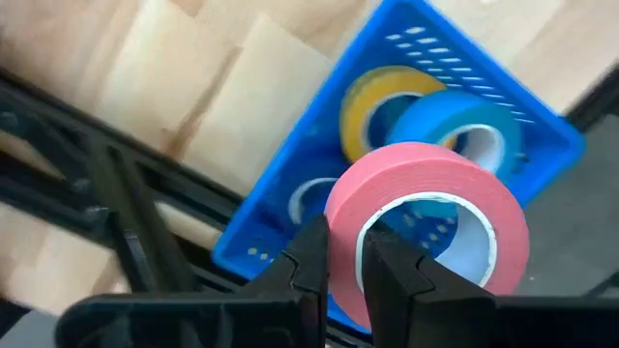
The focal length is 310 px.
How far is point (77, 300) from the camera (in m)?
0.269
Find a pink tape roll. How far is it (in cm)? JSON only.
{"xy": [409, 172], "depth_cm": 8.7}
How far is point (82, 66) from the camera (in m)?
0.181
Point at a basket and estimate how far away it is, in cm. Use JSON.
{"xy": [407, 37], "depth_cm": 14.4}
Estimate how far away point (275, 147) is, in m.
0.207
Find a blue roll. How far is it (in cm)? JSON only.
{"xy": [450, 114], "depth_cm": 13.8}
